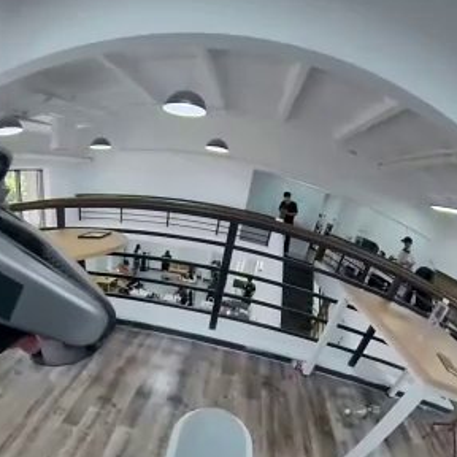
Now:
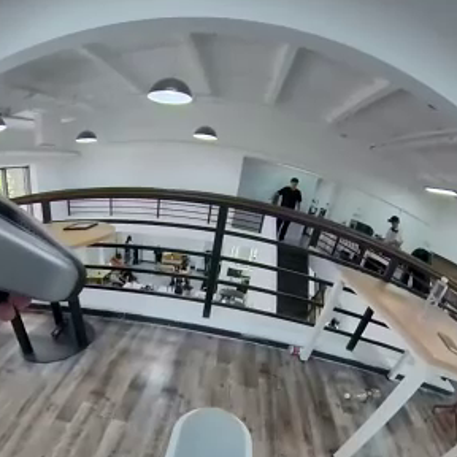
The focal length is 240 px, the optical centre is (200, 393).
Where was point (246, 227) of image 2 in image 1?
[253, 240]
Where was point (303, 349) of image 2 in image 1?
[306, 364]
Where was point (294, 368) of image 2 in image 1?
[296, 382]
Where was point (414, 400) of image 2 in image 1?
[413, 417]
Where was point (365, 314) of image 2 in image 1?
[367, 332]
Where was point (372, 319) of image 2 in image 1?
[374, 337]
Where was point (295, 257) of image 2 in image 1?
[301, 273]
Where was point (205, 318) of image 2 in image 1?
[211, 329]
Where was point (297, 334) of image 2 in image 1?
[300, 348]
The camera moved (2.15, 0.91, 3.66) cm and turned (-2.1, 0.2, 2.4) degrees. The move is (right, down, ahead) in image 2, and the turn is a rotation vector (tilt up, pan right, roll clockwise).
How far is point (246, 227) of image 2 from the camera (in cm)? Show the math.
Same point in image 1: (253, 240)
Lens distortion: too large to triangulate
Depth by eye: about 571.1 cm
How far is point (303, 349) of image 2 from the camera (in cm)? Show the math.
Same point in image 1: (306, 364)
Lens distortion: too large to triangulate
Depth by eye: about 175.5 cm
